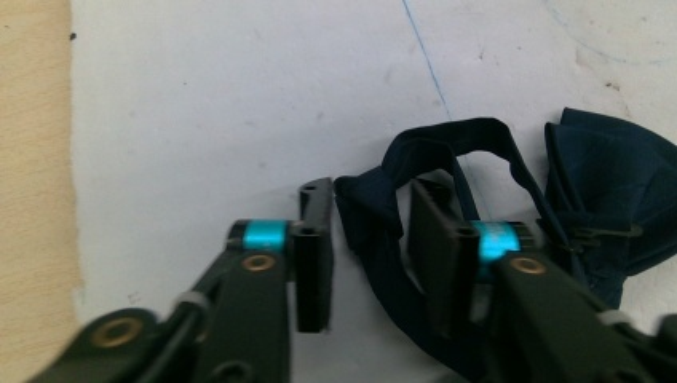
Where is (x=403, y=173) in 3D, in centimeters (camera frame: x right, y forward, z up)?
(1.8, 9.6, 0.5)

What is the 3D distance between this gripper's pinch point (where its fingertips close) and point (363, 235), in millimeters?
23

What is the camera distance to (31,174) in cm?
14.4

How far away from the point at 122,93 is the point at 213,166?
0.05m

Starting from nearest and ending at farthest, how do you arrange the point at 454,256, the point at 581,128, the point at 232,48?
the point at 454,256 → the point at 581,128 → the point at 232,48

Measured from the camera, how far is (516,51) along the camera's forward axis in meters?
0.13

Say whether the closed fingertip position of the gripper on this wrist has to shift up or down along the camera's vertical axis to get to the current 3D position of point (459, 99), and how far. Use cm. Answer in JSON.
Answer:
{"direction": "up", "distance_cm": 4.1}

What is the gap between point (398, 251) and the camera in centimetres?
9.1

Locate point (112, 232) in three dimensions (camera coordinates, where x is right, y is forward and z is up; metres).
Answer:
(-0.078, 0.119, -0.014)

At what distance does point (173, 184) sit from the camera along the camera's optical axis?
0.12m

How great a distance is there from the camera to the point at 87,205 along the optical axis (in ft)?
0.40

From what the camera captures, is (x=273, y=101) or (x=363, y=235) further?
(x=273, y=101)

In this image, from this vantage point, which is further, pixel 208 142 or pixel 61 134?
pixel 61 134

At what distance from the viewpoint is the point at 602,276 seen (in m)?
0.08

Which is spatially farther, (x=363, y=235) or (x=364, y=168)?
(x=364, y=168)

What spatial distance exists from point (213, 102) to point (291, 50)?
3.6 centimetres

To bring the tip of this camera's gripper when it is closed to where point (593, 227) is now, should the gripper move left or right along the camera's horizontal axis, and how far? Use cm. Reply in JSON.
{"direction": "right", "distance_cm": 5.2}

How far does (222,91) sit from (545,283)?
11.9 centimetres

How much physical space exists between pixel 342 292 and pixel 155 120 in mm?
93

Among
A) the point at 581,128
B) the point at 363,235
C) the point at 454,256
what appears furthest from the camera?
the point at 581,128

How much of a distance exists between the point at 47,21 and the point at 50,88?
0.04 metres

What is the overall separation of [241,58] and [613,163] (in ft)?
0.43

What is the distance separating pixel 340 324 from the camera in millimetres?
110

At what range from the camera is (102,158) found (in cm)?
12.5

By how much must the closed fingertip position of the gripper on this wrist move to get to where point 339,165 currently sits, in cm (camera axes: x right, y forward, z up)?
(-0.9, 0.8, 1.7)

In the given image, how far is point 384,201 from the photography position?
8.8 cm

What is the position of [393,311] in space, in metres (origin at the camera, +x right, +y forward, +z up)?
(0.014, 0.089, -0.031)
